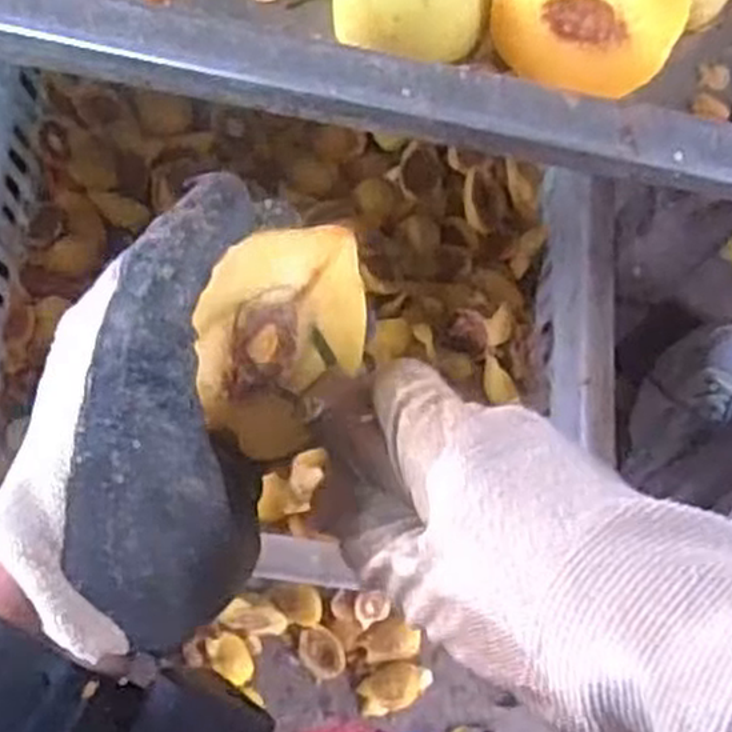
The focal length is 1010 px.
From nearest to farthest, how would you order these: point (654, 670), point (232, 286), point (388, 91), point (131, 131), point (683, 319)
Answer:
point (654, 670), point (232, 286), point (388, 91), point (131, 131), point (683, 319)

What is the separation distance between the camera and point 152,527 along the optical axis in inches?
10.77

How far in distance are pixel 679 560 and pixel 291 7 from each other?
281 mm

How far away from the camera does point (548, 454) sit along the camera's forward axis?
10.91 inches

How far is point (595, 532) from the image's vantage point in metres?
0.26

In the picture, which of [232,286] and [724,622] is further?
[232,286]

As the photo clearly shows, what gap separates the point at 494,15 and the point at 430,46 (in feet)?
0.09

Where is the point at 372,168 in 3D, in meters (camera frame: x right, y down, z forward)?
(0.004, -0.124, 0.628)

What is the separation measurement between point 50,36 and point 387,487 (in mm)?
208

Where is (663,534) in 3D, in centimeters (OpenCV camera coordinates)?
(7.3, 4.2, 25.8)

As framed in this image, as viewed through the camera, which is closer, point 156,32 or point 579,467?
point 579,467

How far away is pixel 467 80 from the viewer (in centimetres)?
36.0

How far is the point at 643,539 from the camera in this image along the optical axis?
0.26 metres

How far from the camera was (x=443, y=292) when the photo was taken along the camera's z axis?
60.5cm

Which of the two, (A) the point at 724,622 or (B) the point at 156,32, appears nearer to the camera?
(A) the point at 724,622

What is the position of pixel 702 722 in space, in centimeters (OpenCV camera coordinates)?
(7.4, 7.8, 23.1)

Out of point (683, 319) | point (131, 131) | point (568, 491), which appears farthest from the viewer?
point (683, 319)

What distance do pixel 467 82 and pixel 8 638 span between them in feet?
0.78

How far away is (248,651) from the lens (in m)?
0.73

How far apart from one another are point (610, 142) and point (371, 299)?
0.806 ft

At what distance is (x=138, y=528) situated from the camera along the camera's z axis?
0.27 metres

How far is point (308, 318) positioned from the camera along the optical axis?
1.042ft
